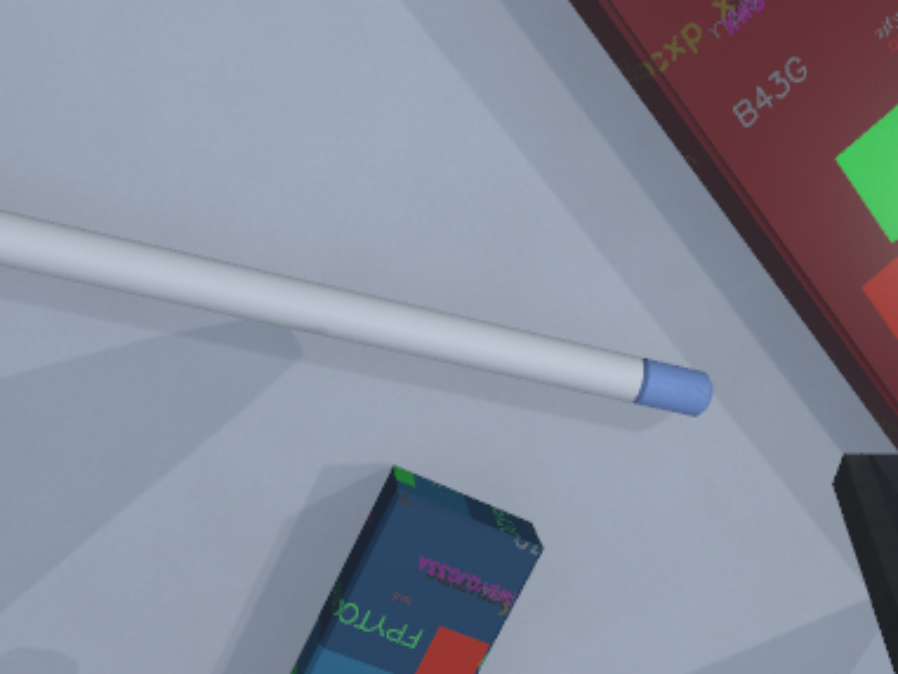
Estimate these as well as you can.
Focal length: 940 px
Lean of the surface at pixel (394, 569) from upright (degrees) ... 90 deg
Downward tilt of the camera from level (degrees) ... 77 deg
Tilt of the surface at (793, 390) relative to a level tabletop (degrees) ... 0 deg
